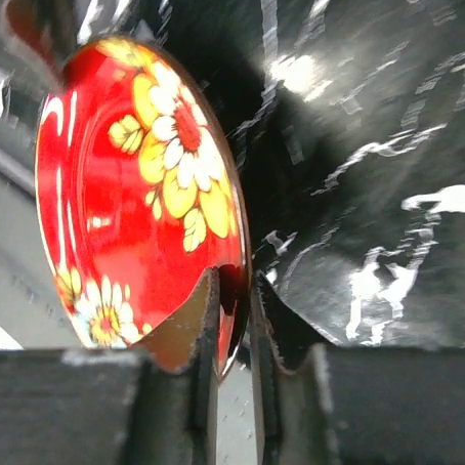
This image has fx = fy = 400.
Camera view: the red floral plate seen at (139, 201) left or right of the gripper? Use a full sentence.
To center on the red floral plate seen at (139, 201), the arm must translate left.
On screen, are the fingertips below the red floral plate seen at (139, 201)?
Yes.
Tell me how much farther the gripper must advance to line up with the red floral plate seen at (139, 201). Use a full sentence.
Depth-wise, along the approach, the red floral plate seen at (139, 201) lies in front of the fingers by 4 cm.
